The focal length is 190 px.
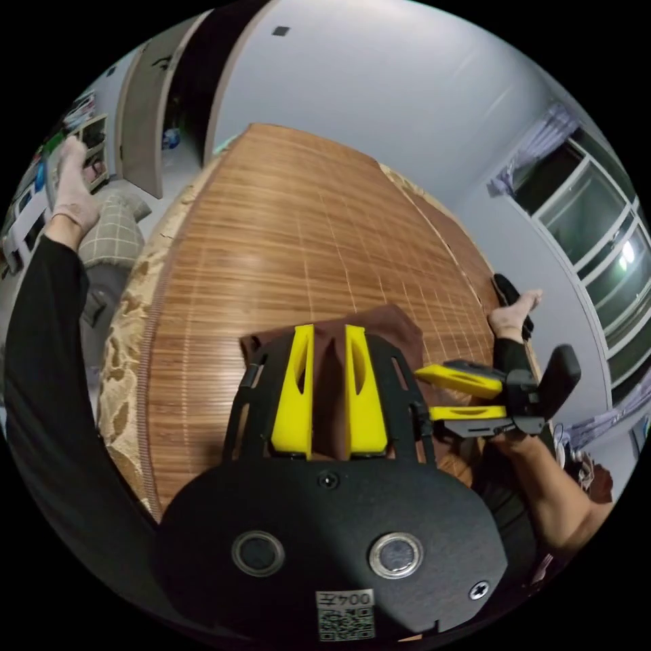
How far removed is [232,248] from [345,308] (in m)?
0.192

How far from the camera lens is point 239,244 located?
0.252m

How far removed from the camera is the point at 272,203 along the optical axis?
13.06 inches

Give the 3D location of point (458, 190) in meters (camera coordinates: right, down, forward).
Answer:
(1.629, -1.751, 1.649)

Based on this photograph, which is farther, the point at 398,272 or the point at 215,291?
the point at 398,272

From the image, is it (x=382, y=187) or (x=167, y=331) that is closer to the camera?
(x=167, y=331)

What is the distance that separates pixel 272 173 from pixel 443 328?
1.920 feet

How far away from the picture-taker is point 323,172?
0.528 metres

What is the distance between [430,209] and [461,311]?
908 millimetres

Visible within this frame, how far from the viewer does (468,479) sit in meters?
0.247

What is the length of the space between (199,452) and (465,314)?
0.648m

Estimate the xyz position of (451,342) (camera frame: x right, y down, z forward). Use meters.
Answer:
(0.280, 0.025, 0.382)

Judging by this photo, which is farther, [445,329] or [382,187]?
[382,187]

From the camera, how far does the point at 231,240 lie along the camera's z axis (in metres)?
0.249

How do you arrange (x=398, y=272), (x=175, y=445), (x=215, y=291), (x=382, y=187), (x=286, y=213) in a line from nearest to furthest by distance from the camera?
(x=175, y=445) < (x=215, y=291) < (x=286, y=213) < (x=398, y=272) < (x=382, y=187)

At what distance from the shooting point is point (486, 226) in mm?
1626

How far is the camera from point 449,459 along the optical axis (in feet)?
0.804

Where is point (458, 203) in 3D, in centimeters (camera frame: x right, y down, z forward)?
(172.6, -168.6, 184.4)

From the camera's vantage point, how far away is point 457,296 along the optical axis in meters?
0.503

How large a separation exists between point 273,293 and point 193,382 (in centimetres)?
14.6

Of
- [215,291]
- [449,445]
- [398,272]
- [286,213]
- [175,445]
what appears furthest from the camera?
[398,272]

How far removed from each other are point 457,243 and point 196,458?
1224mm

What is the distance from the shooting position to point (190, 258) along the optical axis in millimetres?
208
